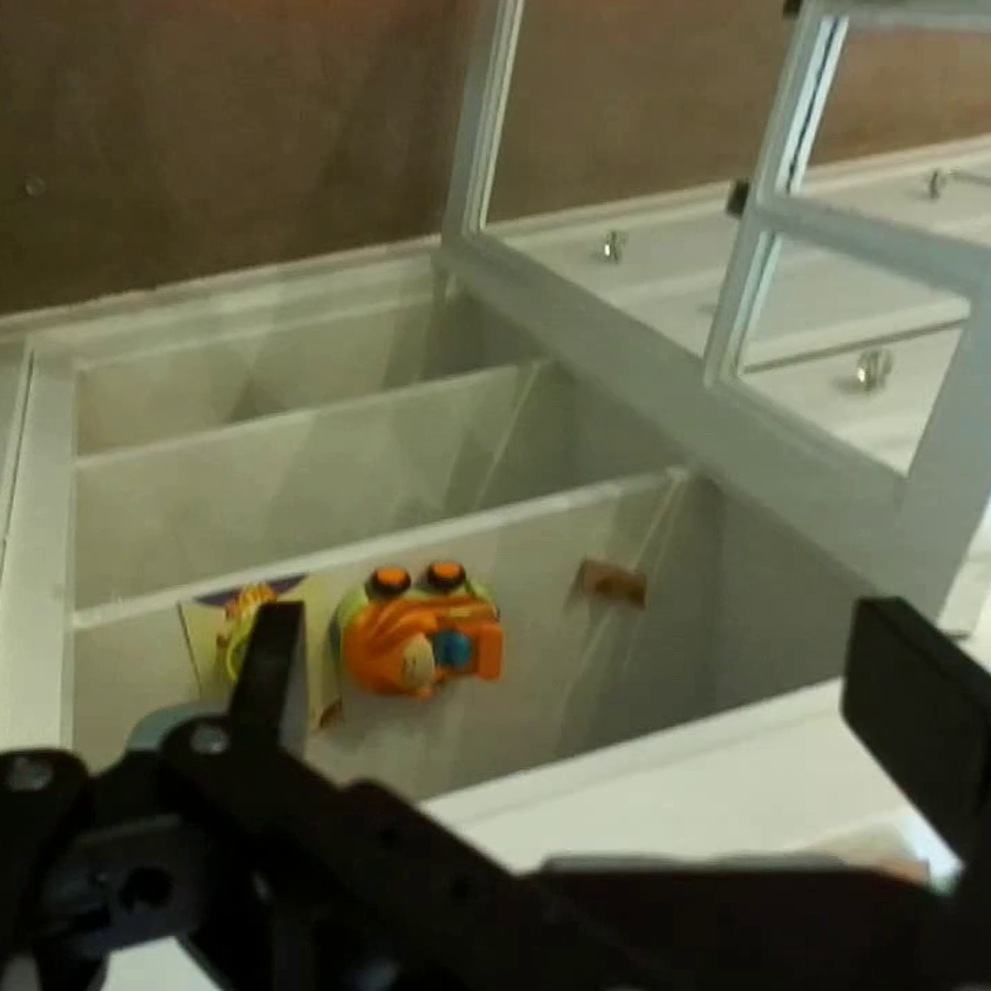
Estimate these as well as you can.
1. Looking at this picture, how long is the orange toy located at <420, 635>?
12.5 centimeters
